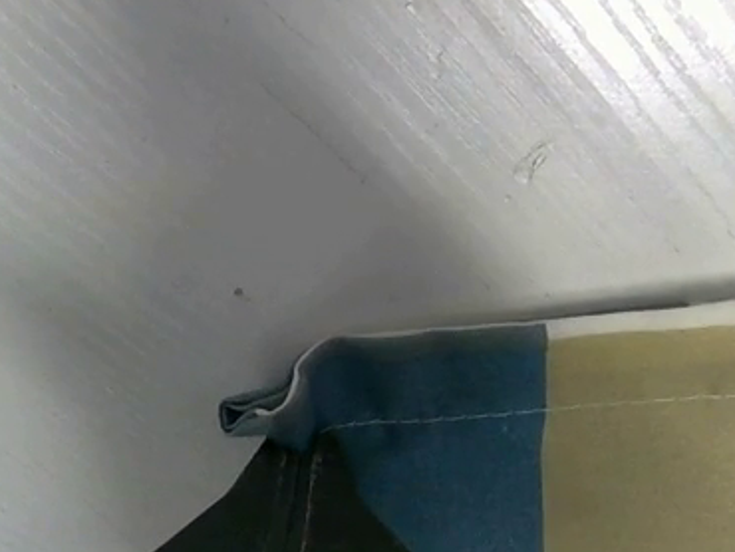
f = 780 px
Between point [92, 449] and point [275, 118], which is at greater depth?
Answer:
point [92, 449]
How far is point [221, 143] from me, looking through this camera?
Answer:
12.2 cm
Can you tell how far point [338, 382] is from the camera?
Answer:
14.0 cm
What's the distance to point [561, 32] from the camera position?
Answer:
11.6 cm
